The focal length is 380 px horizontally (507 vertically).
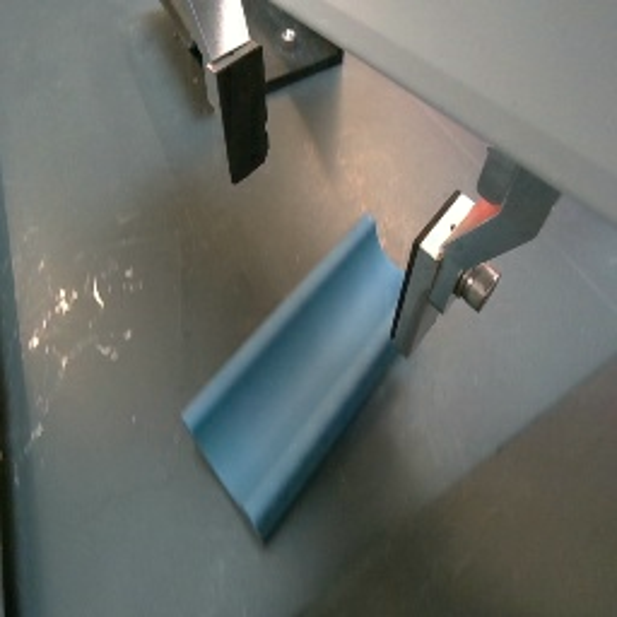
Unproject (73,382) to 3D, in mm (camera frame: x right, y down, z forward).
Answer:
(-95, 23, 155)

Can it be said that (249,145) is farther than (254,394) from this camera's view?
Yes

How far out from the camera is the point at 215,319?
6.64 inches

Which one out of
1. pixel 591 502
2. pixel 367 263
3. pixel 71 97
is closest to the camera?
pixel 591 502

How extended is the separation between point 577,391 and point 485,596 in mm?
86

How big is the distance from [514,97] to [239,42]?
0.417 ft

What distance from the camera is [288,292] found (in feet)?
0.575

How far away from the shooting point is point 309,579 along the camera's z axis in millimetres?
124

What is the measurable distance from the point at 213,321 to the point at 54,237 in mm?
95

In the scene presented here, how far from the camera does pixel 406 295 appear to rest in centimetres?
12.5

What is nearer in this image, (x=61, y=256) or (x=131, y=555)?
(x=131, y=555)

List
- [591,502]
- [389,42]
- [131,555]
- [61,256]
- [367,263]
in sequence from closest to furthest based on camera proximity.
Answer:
[389,42]
[591,502]
[131,555]
[367,263]
[61,256]

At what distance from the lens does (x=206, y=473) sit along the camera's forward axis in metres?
0.139

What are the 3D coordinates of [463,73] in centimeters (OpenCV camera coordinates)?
(2.7, -3.0, 6.3)

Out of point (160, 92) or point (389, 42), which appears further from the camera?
point (160, 92)

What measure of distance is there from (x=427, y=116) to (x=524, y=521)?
0.188m

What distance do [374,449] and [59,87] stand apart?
26.5 cm

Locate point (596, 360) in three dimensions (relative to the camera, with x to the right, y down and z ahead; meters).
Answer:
(0.127, 0.017, 0.160)

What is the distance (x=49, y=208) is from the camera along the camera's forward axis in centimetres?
20.0

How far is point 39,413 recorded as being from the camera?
0.489 ft

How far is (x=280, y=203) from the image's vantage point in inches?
7.92

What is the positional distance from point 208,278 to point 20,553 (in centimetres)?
10.3

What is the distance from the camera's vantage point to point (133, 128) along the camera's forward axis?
0.230 meters
